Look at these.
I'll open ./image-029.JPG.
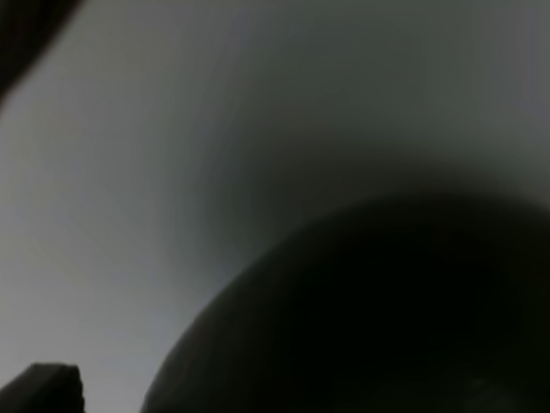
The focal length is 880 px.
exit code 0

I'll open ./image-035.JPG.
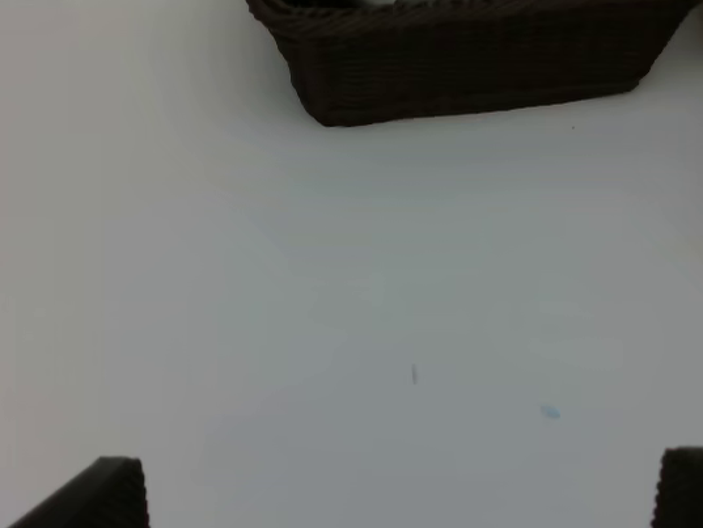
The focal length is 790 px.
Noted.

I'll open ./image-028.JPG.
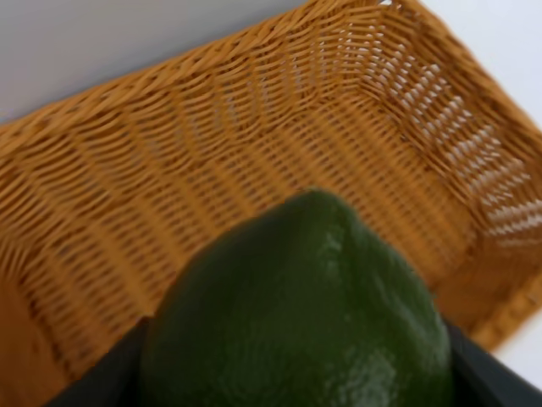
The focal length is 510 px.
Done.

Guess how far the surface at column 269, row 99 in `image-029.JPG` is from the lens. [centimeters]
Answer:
14.3 cm
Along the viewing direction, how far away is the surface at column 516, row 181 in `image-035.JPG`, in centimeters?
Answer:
51.6 cm
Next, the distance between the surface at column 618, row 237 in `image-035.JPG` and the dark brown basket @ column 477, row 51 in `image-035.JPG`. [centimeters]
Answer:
14.5 cm
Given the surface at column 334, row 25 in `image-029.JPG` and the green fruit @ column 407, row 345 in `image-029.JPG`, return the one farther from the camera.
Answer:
the surface at column 334, row 25 in `image-029.JPG`
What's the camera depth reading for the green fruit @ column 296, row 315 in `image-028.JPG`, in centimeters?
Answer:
7.8 cm
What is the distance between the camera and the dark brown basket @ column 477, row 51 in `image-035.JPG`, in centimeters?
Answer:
50.0 cm
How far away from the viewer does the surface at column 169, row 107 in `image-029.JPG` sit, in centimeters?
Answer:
14.8 cm
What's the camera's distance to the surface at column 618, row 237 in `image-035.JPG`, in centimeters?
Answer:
48.7 cm
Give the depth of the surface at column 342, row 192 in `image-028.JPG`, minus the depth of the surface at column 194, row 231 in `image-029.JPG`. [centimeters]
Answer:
17.0 cm
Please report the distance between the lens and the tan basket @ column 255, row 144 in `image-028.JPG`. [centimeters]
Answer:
32.3 cm
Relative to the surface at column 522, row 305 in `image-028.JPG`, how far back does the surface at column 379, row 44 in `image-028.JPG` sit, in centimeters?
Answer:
8.4 cm
